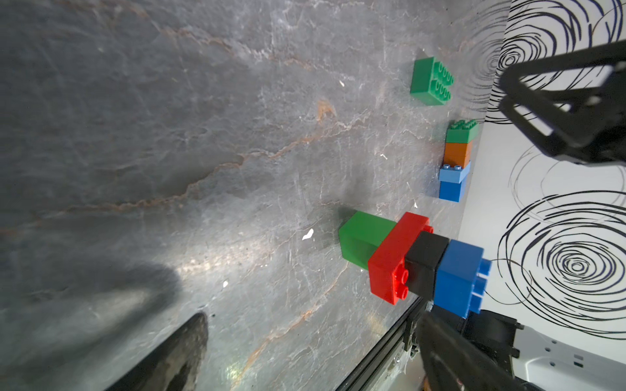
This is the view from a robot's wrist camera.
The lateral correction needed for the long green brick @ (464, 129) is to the right.
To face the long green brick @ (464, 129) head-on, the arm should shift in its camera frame up.
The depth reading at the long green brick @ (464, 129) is 33.9 centimetres.
